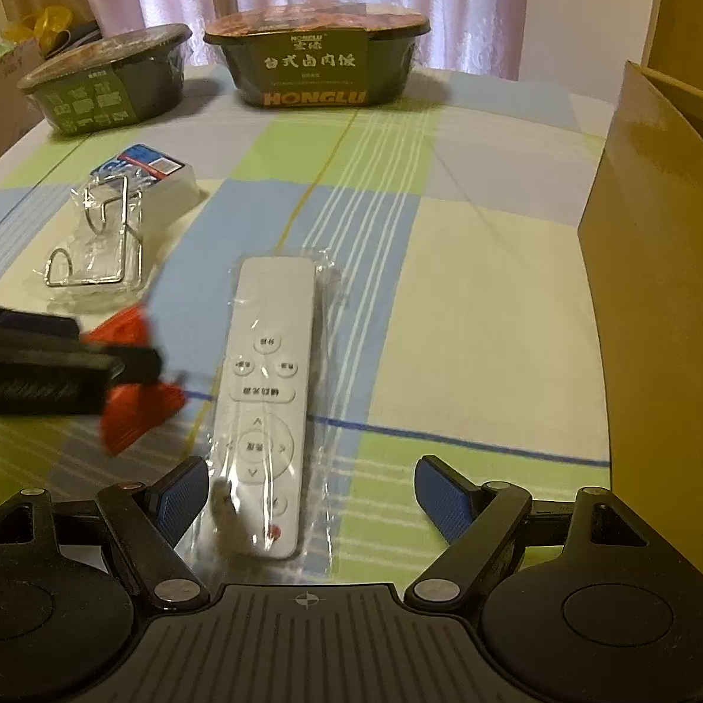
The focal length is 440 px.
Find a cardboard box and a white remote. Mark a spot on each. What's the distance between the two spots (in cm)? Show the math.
Cardboard box: pixel (654, 324), depth ≈ 13.9 cm
White remote: pixel (266, 367), depth ≈ 19.4 cm
Offset in the image plane ≈ 16.0 cm
Depth offset = 19.4 - 13.9 = 5.5 cm
Distance = √(offset in the image plane² + depth offset²) = √(16.0² + 5.5²) = 16.9 cm
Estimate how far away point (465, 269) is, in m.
0.239
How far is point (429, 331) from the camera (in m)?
0.217
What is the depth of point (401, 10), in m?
0.322
